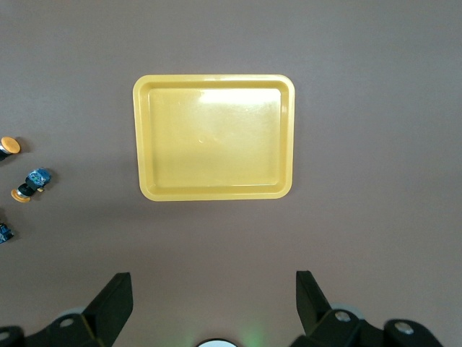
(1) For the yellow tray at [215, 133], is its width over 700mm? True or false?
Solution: False.
